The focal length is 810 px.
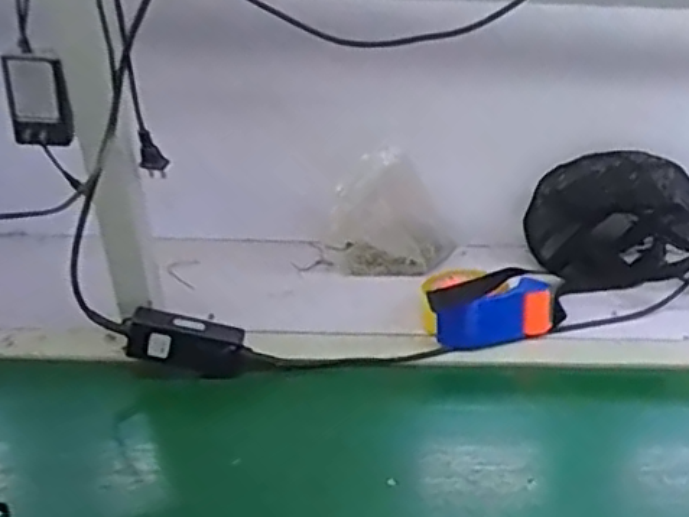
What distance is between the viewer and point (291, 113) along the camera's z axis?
3.899 ft

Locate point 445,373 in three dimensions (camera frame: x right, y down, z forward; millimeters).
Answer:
(115, 131, 911)

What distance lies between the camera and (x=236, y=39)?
3.462 ft

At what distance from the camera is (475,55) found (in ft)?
3.853

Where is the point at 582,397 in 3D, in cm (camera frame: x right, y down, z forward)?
(26.4, 15.5, 86.3)

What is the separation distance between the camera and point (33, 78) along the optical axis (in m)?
0.835

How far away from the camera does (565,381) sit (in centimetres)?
89.5

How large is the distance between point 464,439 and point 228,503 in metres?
0.232

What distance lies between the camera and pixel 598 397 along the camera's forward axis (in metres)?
0.860

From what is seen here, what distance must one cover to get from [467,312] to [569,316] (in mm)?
145

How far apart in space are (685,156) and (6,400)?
1.097 metres

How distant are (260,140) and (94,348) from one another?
15.26 inches

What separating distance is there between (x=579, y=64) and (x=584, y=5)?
0.388 ft

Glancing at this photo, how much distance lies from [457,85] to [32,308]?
2.175ft

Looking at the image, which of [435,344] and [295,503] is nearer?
[295,503]

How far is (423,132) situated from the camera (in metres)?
1.283

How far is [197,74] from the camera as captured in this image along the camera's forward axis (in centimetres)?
107.7

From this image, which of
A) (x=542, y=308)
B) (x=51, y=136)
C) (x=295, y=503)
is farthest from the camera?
(x=542, y=308)

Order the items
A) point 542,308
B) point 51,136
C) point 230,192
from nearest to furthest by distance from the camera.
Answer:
point 51,136 → point 542,308 → point 230,192

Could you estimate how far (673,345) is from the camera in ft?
3.089

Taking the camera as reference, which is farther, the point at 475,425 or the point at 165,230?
the point at 165,230

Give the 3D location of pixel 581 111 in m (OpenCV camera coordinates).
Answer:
(0.391, -0.244, 1.305)

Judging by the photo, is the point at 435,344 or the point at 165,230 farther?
the point at 165,230
